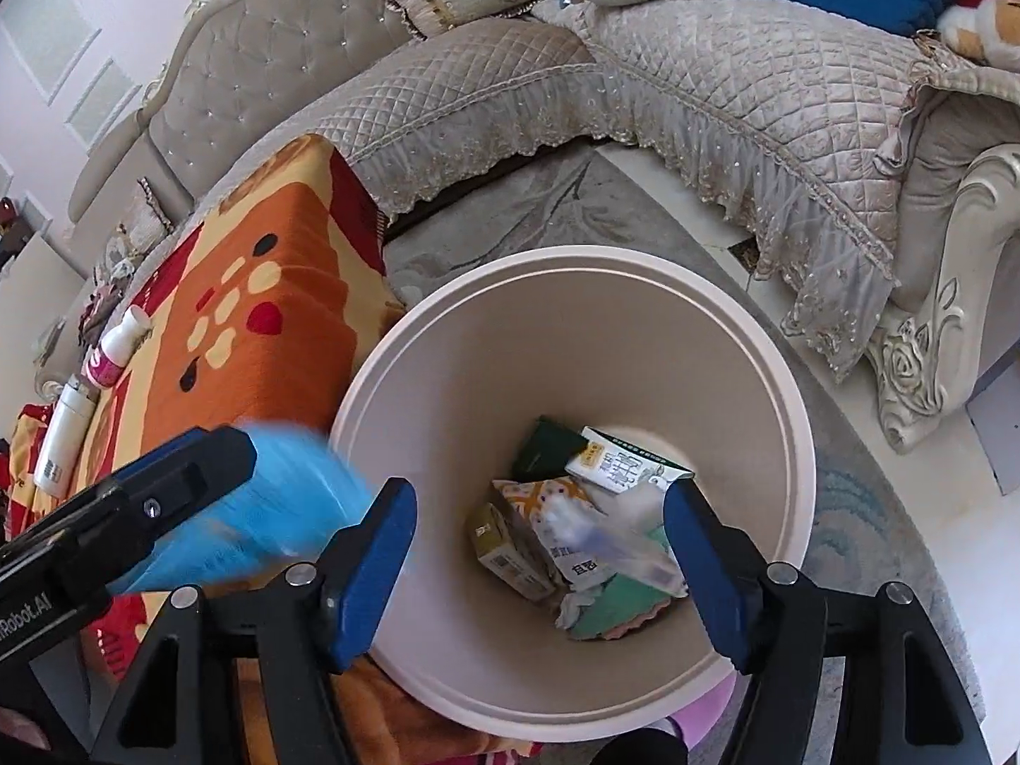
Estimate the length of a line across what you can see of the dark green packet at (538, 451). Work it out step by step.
True size ≈ 5.0 cm
Opposite edges: (523, 441), (565, 469)
Size in the image = √((565 − 523)² + (469 − 441)²) = 50 px
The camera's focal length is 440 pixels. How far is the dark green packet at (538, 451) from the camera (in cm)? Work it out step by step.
Depth = focal length × true size ÷ size in the image = 440 × 5.0 ÷ 50 = 44.0 cm
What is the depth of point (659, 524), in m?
0.34
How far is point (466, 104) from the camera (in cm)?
87.9
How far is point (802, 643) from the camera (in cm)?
5.3
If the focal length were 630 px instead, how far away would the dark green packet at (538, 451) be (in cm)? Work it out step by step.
Depth = focal length × true size ÷ size in the image = 630 × 5.0 ÷ 50 = 63.0 cm
